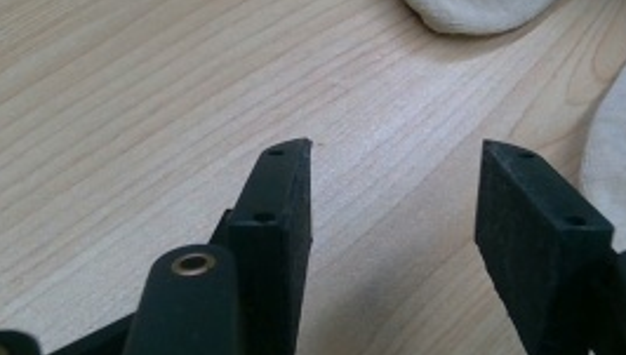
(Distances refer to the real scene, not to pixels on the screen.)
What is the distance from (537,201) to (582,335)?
2.0 centimetres

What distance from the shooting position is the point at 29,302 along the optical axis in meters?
0.14

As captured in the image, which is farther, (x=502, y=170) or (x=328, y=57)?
(x=328, y=57)

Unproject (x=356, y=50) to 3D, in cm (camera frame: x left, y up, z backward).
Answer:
(-1.5, 4.3, -16.9)

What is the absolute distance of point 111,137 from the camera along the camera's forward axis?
0.515ft

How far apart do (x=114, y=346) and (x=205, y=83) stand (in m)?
0.11

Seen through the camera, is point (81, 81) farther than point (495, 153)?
Yes

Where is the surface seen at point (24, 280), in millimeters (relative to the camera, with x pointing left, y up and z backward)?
(74, -26, -137)

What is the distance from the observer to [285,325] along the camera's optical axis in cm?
7.8

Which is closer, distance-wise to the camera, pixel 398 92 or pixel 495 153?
pixel 495 153

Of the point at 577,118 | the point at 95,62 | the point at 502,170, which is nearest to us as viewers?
the point at 502,170

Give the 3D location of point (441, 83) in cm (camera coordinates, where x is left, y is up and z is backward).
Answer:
(-4.1, 3.0, -16.1)

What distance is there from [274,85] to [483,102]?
0.07 meters

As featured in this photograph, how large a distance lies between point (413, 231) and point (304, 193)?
52mm

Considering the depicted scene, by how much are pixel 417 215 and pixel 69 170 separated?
10.1cm

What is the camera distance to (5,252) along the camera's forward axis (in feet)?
0.46

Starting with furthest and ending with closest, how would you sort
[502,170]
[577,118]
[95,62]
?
[95,62], [577,118], [502,170]

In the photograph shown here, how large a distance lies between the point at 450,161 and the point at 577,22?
0.08 m

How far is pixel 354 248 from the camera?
0.14 meters

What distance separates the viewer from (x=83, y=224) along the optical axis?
5.67 inches

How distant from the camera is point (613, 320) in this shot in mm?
67

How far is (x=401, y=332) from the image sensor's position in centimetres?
12.5

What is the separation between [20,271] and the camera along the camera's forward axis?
0.454 ft
